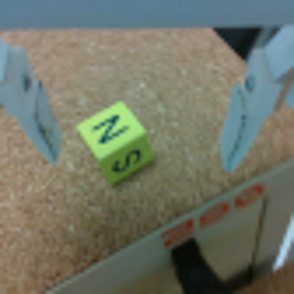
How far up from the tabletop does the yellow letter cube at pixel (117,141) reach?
0.035 m
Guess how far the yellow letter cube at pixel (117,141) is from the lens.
0.228 m
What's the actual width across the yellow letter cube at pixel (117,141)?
0.035 m
